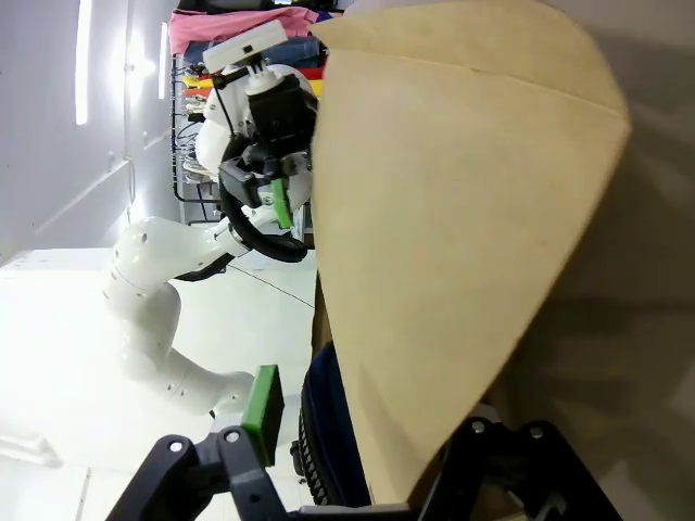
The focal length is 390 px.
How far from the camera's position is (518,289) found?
78 millimetres

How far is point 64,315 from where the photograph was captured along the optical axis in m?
1.659

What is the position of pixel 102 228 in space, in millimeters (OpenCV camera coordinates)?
(-2177, -333, 3015)

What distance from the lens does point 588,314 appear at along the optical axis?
138 mm

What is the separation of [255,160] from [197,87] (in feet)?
4.793

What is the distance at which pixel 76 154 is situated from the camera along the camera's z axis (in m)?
2.449

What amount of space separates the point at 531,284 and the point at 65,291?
211.4 cm

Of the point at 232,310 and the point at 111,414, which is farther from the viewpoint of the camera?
the point at 111,414

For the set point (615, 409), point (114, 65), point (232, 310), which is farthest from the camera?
point (114, 65)

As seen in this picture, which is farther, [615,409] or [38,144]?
[38,144]

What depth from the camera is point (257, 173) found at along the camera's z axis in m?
0.355

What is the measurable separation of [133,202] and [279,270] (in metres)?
2.920

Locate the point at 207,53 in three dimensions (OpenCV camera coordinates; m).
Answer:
(-0.127, -0.191, 0.304)

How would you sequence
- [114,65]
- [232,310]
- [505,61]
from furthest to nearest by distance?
1. [114,65]
2. [232,310]
3. [505,61]

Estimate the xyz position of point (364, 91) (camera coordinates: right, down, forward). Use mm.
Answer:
(8, -90, 190)

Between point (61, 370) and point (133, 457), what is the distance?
0.830 meters

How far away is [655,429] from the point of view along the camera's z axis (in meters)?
0.098

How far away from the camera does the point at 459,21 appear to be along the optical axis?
8.9 centimetres

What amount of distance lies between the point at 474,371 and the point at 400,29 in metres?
0.122

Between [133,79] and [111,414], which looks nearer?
[111,414]

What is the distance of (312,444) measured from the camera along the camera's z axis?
10.89 inches

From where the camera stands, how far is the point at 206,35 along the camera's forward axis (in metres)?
1.473

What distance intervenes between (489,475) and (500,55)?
0.367 ft
